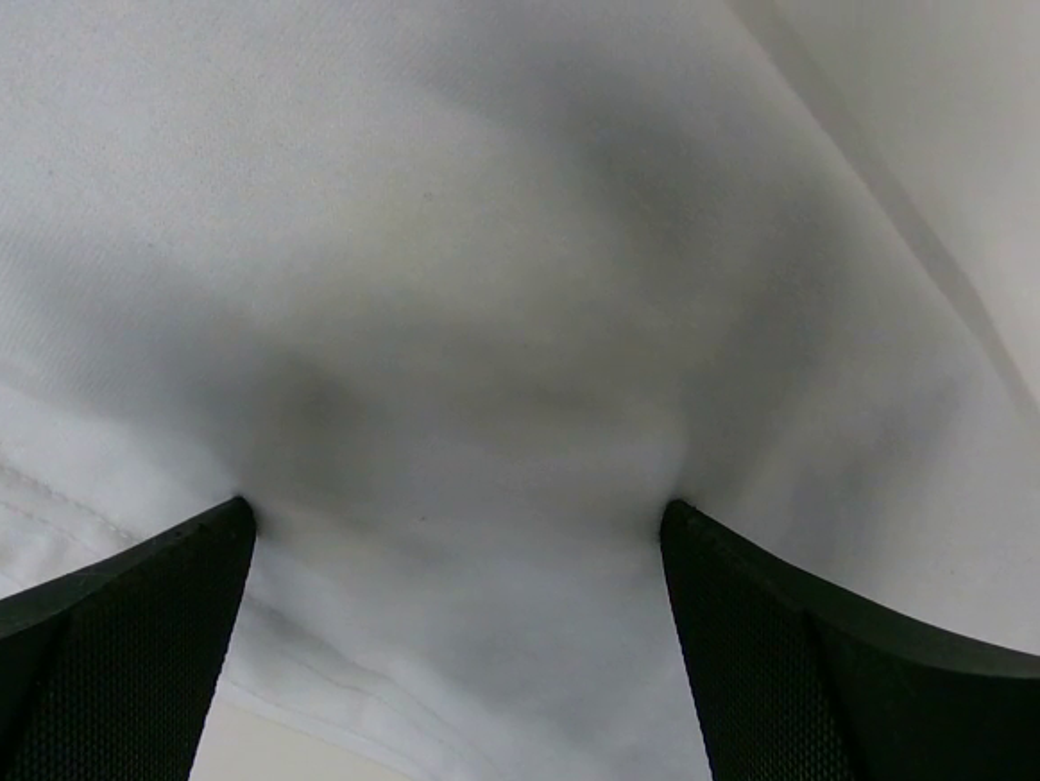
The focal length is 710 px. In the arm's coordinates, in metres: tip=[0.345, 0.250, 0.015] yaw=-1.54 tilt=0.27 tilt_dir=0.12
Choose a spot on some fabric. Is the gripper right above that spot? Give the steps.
Fabric: at (460, 282)
Spot straight below the gripper: (455, 515)
Offset right in the picture: about 0.003 m
Offset up in the picture: about 0.054 m
Picture right, in the arm's axes = (cos(yaw), sin(yaw)) = (cos(-1.54), sin(-1.54)) = (0.031, -1.000)
Picture up, in the arm's axes = (-sin(yaw), cos(yaw)) = (1.000, 0.031)
Move = offset right * picture right + offset up * picture up = 0.003 * (0.031, -1.000) + 0.054 * (1.000, 0.031) = (0.054, -0.001) m
New position = tip + move = (0.345, 0.250) + (0.054, -0.001) = (0.399, 0.249) m
Distance to move = sqrt(0.054^2 + (-0.001)^2) = 0.054 m
Lined up (within 0.02 m)? 0.054 >= 0.02, so no
